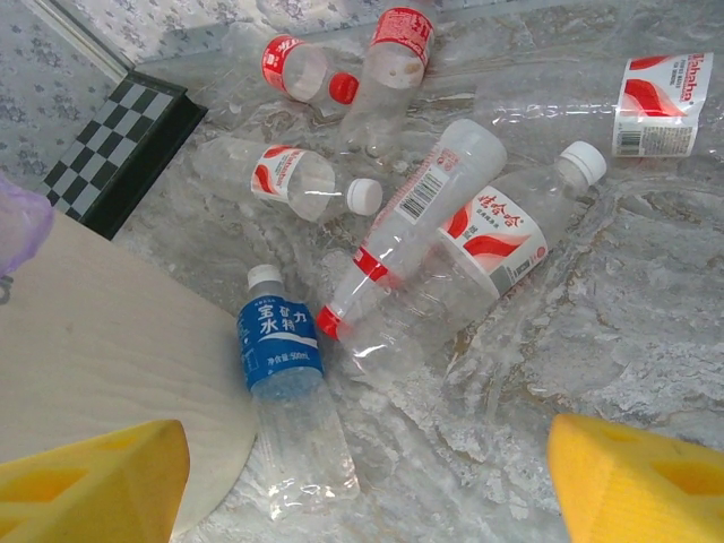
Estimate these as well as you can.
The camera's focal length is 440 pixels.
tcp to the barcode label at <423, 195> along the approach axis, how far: 10.4 inches
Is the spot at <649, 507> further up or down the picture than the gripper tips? down
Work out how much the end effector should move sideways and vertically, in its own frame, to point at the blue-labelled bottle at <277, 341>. left 2.6 inches; down 4.7 inches
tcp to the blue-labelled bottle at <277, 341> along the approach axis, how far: 8.4 inches
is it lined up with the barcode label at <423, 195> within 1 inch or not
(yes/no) no
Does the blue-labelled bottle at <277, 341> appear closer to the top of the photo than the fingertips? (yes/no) yes
